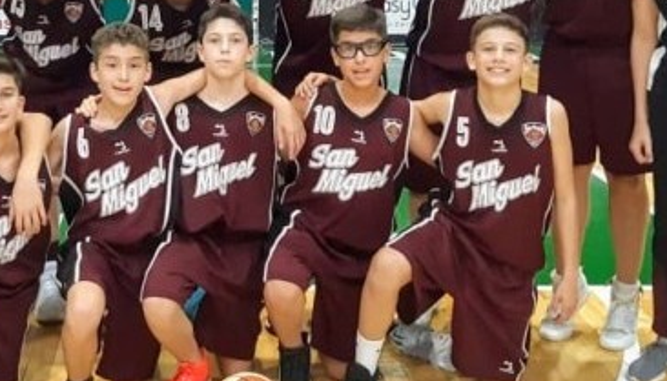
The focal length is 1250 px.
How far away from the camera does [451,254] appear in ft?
12.2

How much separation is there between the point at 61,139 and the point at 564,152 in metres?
1.48

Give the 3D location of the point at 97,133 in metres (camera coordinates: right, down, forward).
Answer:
(-0.69, -0.17, 3.63)

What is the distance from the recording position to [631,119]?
13.2 feet

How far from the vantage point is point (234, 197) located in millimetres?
3692

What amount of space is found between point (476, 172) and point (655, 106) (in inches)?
21.4

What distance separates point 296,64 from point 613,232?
1.18m

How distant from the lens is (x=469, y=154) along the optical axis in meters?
3.74

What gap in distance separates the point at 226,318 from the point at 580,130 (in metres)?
1.30

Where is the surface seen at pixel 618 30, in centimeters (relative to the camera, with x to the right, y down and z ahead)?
(88, -50, 399)

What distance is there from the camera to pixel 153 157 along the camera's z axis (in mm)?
3646

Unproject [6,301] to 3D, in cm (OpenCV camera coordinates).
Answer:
(-92, 31, 345)

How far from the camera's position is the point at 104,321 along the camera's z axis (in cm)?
357

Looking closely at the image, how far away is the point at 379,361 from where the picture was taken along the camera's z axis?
159 inches

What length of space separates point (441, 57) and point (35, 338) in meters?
1.65

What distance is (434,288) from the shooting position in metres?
3.74

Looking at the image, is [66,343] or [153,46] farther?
[153,46]

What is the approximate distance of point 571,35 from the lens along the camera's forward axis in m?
4.05

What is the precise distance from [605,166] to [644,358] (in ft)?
2.07
